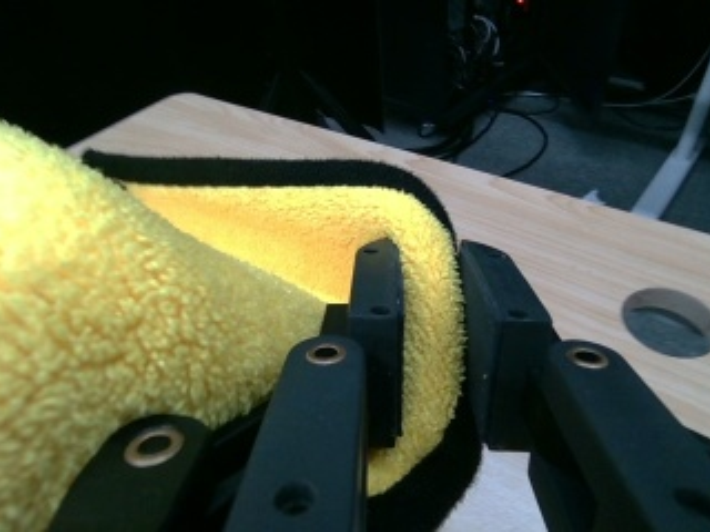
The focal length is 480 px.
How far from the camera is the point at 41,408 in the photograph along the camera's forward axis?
0.06 metres

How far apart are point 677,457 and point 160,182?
153 millimetres

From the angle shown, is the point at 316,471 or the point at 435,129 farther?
the point at 435,129

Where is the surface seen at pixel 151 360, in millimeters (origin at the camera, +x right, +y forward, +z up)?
(-27, 66, -12)

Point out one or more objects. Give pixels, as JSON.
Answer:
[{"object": "cloth", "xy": [254, 267]}]

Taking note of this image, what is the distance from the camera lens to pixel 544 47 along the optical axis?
1.57 m

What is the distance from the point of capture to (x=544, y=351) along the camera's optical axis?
72 millimetres

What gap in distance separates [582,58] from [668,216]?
0.53 m

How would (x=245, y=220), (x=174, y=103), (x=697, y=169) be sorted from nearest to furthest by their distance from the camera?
(x=245, y=220), (x=174, y=103), (x=697, y=169)

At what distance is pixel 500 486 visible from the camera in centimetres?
20.6

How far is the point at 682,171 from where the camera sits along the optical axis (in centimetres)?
126.9

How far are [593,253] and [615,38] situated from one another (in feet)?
3.91

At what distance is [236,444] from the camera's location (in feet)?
0.21

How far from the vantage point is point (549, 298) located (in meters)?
0.28

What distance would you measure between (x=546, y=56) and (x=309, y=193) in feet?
5.68

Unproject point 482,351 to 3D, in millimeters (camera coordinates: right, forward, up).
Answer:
(21, 79, -14)

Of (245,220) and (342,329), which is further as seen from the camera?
(245,220)

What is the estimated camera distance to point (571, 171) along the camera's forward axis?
4.559 feet
